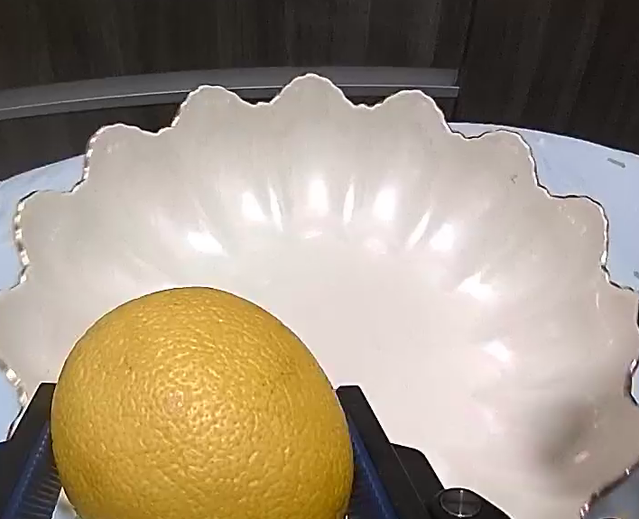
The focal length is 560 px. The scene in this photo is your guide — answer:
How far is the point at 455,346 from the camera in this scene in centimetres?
27.6

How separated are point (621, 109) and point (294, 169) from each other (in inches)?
23.19

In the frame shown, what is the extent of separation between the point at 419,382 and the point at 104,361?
199 mm

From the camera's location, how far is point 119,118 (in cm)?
56.1

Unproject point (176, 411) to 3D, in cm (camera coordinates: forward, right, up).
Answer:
(7.8, -2.0, -2.3)

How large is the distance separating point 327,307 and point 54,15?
0.408m

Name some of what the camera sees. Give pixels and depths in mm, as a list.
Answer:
- scalloped white bowl [502, 190]: 297 mm
- lemon [200, 439]: 77 mm

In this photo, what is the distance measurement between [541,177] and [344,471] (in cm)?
34.9

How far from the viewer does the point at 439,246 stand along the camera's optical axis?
311 mm

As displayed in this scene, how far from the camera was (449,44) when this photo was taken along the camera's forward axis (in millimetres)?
573

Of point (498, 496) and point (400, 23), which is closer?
point (498, 496)

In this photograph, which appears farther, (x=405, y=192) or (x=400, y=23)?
(x=400, y=23)

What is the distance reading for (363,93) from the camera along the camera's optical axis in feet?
1.940

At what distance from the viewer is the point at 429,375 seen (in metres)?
0.263

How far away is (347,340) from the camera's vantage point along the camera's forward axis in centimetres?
27.3

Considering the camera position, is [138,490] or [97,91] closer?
[138,490]

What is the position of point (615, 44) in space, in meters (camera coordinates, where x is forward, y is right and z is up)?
(0.596, 0.390, 0.261)

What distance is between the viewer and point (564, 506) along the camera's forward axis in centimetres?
17.9
